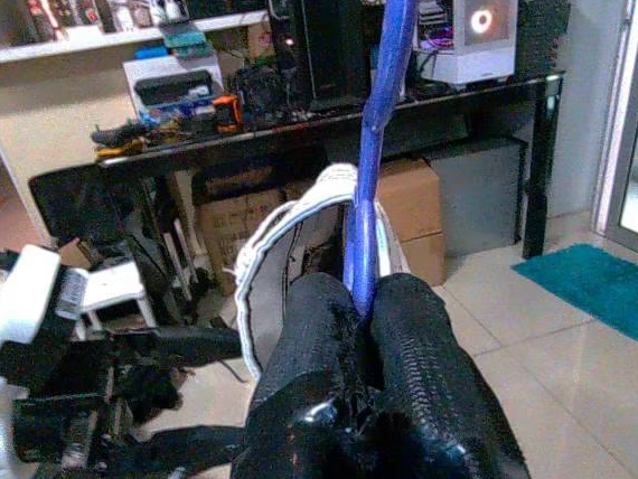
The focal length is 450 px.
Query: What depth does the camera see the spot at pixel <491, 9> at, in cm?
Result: 116.0 centimeters
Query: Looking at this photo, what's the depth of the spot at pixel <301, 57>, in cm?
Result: 110.3 centimeters
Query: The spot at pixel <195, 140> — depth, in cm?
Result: 112.0 centimeters
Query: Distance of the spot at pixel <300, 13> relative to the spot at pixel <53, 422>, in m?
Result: 1.053 meters
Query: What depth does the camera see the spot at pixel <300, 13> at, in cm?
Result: 104.8 centimeters
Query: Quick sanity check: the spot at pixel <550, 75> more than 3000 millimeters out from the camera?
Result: no
